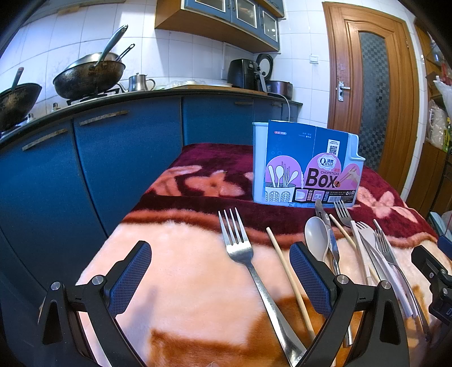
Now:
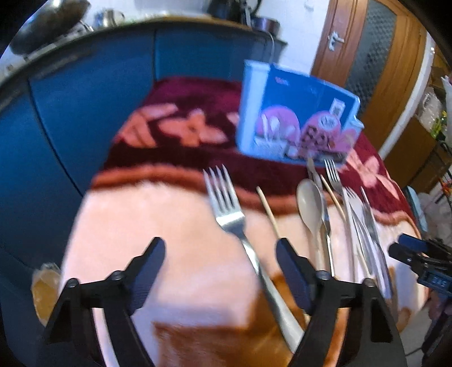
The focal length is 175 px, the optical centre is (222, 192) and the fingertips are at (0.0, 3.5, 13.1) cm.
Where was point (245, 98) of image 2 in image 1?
[254, 154]
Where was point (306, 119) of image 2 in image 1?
[307, 163]
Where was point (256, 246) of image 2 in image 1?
[262, 274]
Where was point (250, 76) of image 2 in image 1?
[255, 133]
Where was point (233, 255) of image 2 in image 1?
[239, 280]
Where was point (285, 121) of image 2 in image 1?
[288, 168]
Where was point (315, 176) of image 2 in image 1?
[324, 214]
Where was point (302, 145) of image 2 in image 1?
[307, 188]
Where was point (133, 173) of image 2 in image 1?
[159, 213]
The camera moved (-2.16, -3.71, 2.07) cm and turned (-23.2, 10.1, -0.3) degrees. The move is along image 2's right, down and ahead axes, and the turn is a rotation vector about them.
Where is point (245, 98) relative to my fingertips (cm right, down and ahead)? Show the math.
Match in image 1: (254, 154)
Lens distortion: too large to triangulate
Depth ≈ 18.6 cm
Right of the camera ≈ 2.8 cm
Down from the camera ≈ -11.3 cm
Offset = (right, down, depth) - fingertips = (2.8, -11.3, 18.6) - (0.0, 3.5, 13.1) = (2.8, -14.8, 5.5) cm
If I closed now, would that point be between the fingertips? no
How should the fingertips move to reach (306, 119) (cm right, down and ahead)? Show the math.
Match in image 1: (307, 163)
Lens distortion: too large to triangulate
Depth ≈ 17.5 cm
Right of the camera ≈ 10.0 cm
Down from the camera ≈ -8.6 cm
Offset = (right, down, depth) - fingertips = (10.0, -8.6, 17.5) - (0.0, 3.5, 13.1) = (10.0, -12.1, 4.4) cm
If I closed now, would that point be between the fingertips? no
